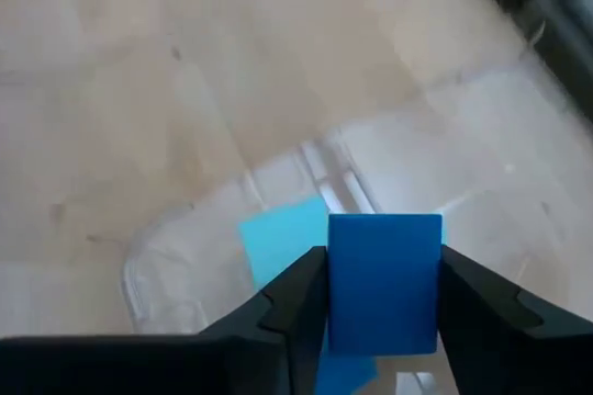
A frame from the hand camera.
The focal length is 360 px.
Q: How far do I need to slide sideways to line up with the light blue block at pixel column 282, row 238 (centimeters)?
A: 3.5 to the left
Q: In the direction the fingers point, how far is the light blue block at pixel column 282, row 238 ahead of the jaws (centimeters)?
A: 3.2
